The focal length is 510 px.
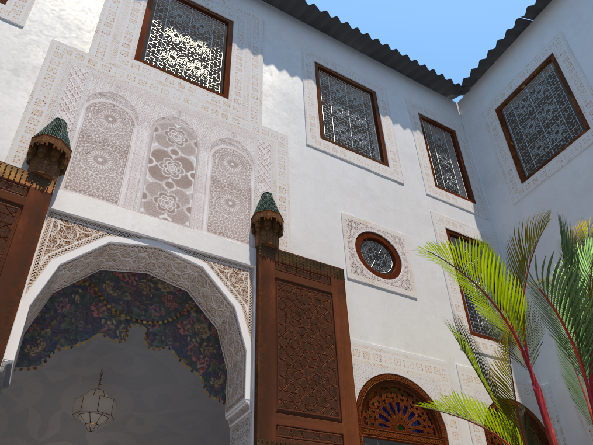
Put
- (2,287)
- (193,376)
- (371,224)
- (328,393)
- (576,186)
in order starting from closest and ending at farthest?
1. (2,287)
2. (328,393)
3. (371,224)
4. (576,186)
5. (193,376)

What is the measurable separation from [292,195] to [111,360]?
95.1 inches

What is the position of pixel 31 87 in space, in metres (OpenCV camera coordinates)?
(-1.44, -0.72, 2.92)

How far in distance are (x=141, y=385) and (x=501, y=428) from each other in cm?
334

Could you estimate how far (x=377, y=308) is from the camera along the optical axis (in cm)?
320

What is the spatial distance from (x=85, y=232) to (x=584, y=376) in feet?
7.92

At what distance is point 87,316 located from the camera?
101 inches

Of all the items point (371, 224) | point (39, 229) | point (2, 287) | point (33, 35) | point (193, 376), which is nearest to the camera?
point (2, 287)

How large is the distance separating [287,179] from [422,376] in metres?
1.55

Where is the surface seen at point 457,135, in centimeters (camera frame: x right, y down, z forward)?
(158, -84, 520)

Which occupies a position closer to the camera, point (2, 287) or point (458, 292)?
point (2, 287)

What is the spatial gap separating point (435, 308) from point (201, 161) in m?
1.83

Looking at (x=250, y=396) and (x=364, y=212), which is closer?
(x=250, y=396)

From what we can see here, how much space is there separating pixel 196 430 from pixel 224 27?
11.2 feet

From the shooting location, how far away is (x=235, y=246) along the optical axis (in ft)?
9.55

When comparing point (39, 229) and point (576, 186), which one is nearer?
point (39, 229)

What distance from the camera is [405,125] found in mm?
4796

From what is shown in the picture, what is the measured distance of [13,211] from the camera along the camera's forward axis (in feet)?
7.64

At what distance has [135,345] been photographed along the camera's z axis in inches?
185

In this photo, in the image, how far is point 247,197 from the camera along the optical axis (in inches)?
127

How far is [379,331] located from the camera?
309 cm

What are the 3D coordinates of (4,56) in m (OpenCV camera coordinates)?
(-1.59, -0.89, 2.96)

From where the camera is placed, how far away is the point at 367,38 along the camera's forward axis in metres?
5.09
